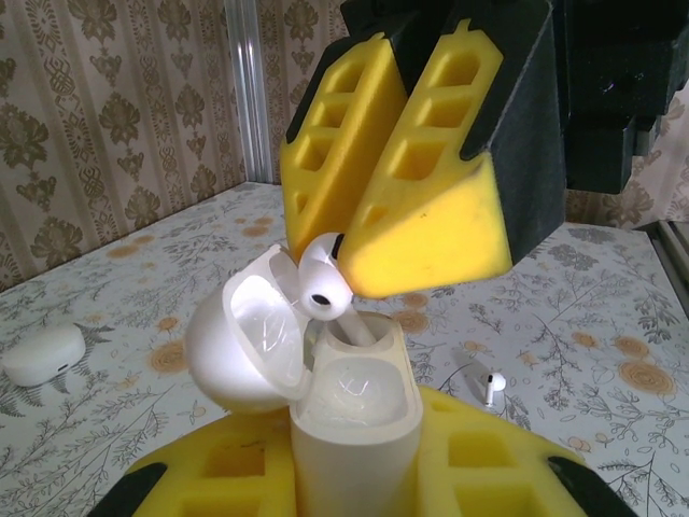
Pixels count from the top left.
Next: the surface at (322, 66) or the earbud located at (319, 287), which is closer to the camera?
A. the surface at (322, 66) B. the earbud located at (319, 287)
B. the earbud located at (319, 287)
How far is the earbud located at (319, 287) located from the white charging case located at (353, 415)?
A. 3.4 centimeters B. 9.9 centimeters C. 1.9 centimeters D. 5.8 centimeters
A. 3.4 centimeters
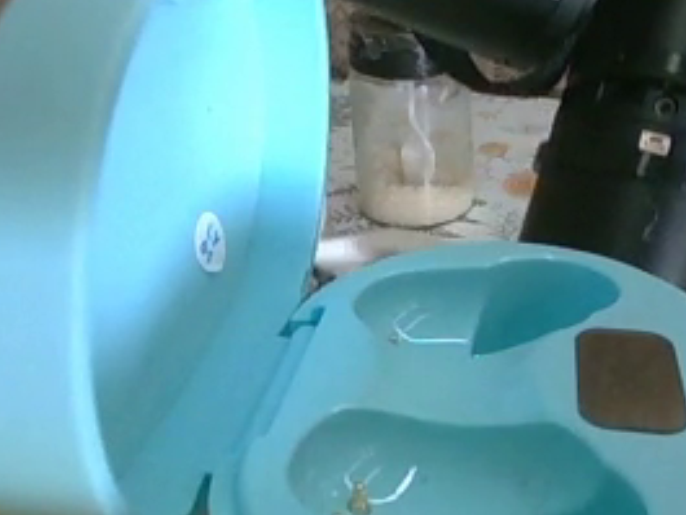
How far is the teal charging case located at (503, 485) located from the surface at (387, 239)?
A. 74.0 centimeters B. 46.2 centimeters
B. 46.2 centimeters
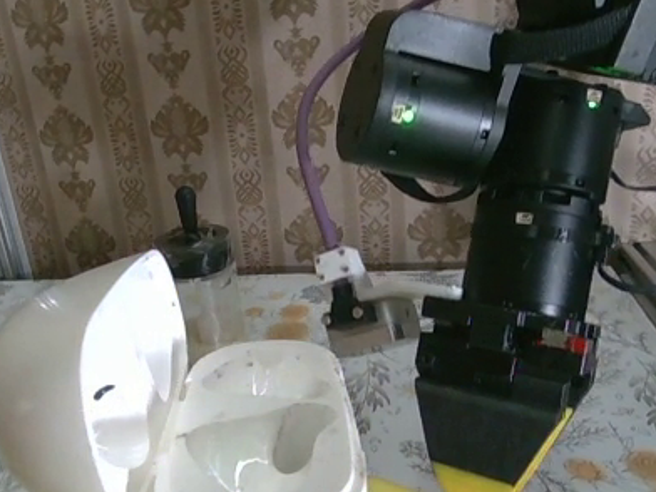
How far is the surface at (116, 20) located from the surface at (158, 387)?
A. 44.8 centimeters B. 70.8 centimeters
B. 70.8 centimeters
